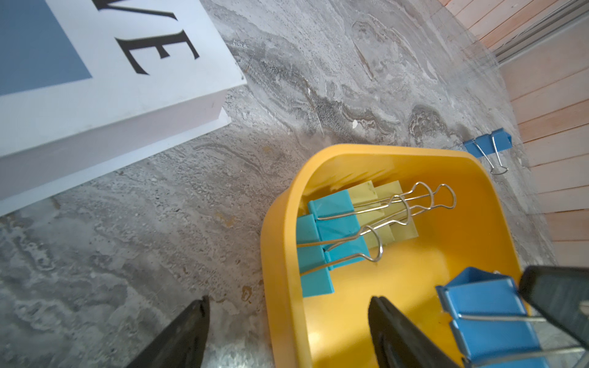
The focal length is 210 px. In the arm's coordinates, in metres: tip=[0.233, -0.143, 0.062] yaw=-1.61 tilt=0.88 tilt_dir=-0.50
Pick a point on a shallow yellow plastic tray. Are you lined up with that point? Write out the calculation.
Shallow yellow plastic tray: pixel (320, 332)
Going straight down, the gripper lands at: (291, 302)
Offset right in the picture ≈ 0.048 m
Offset up in the picture ≈ -0.031 m
Picture right, in the arm's axes = (cos(yaw), sin(yaw)) = (cos(-1.61), sin(-1.61)) = (-0.039, -0.999)
Picture up, in the arm's axes = (-sin(yaw), cos(yaw)) = (0.999, -0.039)
Move = offset right × picture right + offset up × picture up = 0.048 × (-0.039, -0.999) + (-0.031) × (0.999, -0.039) = (-0.033, -0.047) m
Goal = tip + move = (0.233, -0.143) + (-0.033, -0.047) = (0.200, -0.190) m
Length of the move = √((-0.033)² + (-0.047)²) = 0.057 m
Lined up (within 0.02 m)? 0.057 ≥ 0.02, so no
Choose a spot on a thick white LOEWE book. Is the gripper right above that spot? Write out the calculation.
Thick white LOEWE book: pixel (119, 74)
Going straight down, the gripper lands at: (291, 302)
Offset right in the picture ≈ -0.080 m
Offset up in the picture ≈ 0.089 m
Picture right, in the arm's axes = (cos(yaw), sin(yaw)) = (cos(-1.61), sin(-1.61)) = (-0.039, -0.999)
Picture up, in the arm's axes = (-sin(yaw), cos(yaw)) = (0.999, -0.039)
Move = offset right × picture right + offset up × picture up = -0.080 × (-0.039, -0.999) + 0.089 × (0.999, -0.039) = (0.092, 0.076) m
Goal = tip + move = (0.233, -0.143) + (0.092, 0.076) = (0.325, -0.067) m
Length of the move = √(0.092² + 0.076²) = 0.119 m
Lined up (within 0.02 m)? 0.119 ≥ 0.02, so no
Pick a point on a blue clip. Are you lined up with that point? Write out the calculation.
Blue clip: pixel (316, 282)
Going straight down, the gripper lands at: (291, 302)
Offset right in the picture ≈ 0.034 m
Offset up in the picture ≈ 0.002 m
Picture right, in the arm's axes = (cos(yaw), sin(yaw)) = (cos(-1.61), sin(-1.61)) = (-0.039, -0.999)
Picture up, in the arm's axes = (-sin(yaw), cos(yaw)) = (0.999, -0.039)
Move = offset right × picture right + offset up × picture up = 0.034 × (-0.039, -0.999) + 0.002 × (0.999, -0.039) = (0.001, -0.034) m
Goal = tip + move = (0.233, -0.143) + (0.001, -0.034) = (0.234, -0.177) m
Length of the move = √(0.001² + (-0.034)²) = 0.034 m
Lined up (within 0.02 m)? 0.034 ≥ 0.02, so no
